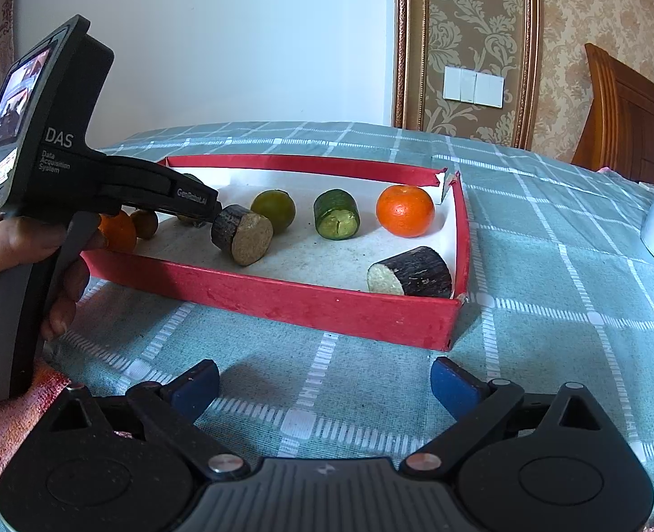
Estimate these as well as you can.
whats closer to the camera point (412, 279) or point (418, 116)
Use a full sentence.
From the camera's viewpoint, the closer of point (412, 279) and point (418, 116) is point (412, 279).
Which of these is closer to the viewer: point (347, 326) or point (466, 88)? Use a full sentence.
Of point (347, 326) and point (466, 88), the lower depth value goes to point (347, 326).
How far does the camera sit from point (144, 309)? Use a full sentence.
Relative to the camera, point (144, 309) sits at a depth of 7.5 inches.
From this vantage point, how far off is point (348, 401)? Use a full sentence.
In this image, the depth of point (348, 401) is roughly 5.6 inches.
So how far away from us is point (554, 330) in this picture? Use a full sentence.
From the viewpoint of this photo, point (554, 330) is 6.9 inches away.
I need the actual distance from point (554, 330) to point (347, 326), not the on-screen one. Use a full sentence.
Point (554, 330) and point (347, 326) are 5.2 inches apart.
